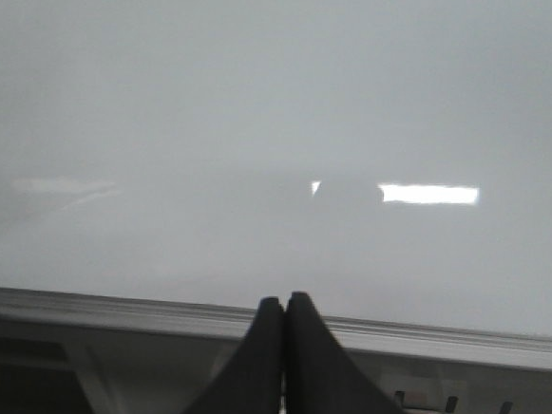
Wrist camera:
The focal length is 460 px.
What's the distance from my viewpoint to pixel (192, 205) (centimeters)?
About 29.0 centimeters from the camera.
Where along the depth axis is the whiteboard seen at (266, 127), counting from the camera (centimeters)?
Looks like 27.9 centimeters.
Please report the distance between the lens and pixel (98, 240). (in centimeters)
About 30.1 centimeters from the camera.
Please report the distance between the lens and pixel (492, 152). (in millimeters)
259 millimeters.
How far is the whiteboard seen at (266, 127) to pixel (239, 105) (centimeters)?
Estimated: 2.1 centimeters.
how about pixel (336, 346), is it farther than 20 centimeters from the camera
No
